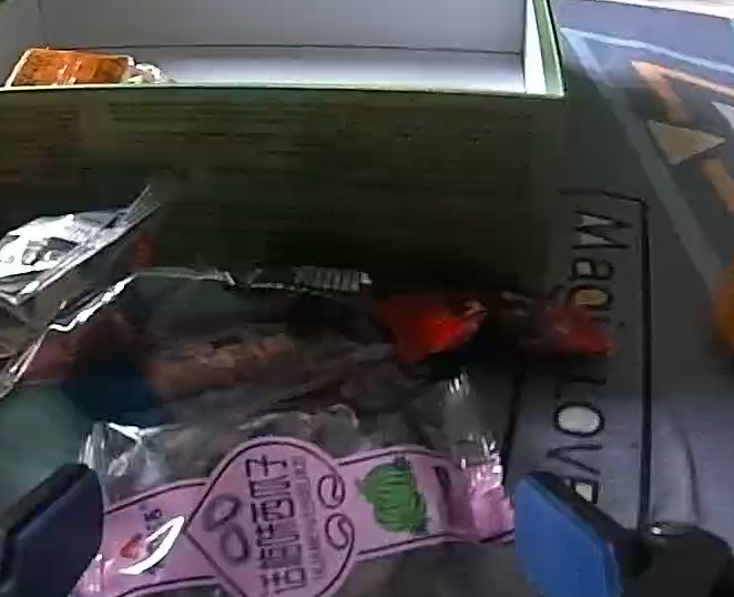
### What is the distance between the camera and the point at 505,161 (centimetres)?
22 cm

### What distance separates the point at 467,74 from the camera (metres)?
0.39 m

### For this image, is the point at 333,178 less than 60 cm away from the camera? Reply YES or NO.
YES

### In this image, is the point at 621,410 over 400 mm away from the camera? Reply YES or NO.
NO

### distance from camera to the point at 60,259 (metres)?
0.21 m

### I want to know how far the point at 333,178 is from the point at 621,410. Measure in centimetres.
10 cm

